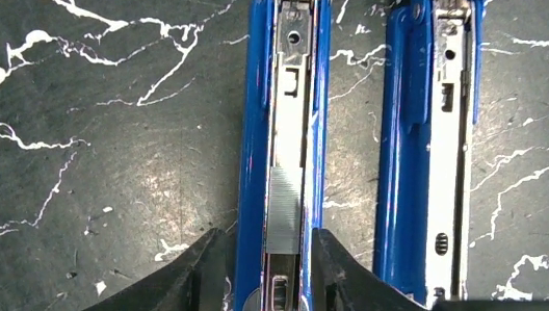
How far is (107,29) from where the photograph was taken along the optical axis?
7.40 inches

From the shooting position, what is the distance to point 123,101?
190 millimetres

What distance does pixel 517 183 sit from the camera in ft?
0.64

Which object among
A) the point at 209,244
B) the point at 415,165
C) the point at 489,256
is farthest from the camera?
the point at 489,256

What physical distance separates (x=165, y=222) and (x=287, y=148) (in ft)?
0.22

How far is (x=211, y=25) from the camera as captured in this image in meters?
0.19

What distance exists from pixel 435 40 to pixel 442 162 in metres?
0.04

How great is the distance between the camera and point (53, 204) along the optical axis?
0.19 m

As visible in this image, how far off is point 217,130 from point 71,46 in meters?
0.07

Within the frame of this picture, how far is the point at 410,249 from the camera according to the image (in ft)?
0.59

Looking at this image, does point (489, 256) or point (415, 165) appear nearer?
point (415, 165)

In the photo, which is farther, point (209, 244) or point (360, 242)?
point (360, 242)

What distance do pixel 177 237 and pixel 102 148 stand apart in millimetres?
49

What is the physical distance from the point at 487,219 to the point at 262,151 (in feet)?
0.35

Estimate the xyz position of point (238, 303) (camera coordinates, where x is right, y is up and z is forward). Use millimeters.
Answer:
(-15, -61, 182)

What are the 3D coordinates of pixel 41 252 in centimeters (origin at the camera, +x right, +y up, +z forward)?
(-10.0, -4.2, 19.3)

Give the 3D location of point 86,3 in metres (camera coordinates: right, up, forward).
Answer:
(-0.075, 0.061, 0.187)

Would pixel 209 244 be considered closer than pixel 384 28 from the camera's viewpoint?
Yes

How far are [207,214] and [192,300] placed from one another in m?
0.09

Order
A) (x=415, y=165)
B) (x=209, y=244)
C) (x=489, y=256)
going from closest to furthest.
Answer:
1. (x=209, y=244)
2. (x=415, y=165)
3. (x=489, y=256)

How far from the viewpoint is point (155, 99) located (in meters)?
0.19

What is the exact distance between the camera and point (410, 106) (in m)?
0.18

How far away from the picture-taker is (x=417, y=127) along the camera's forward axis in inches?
6.88
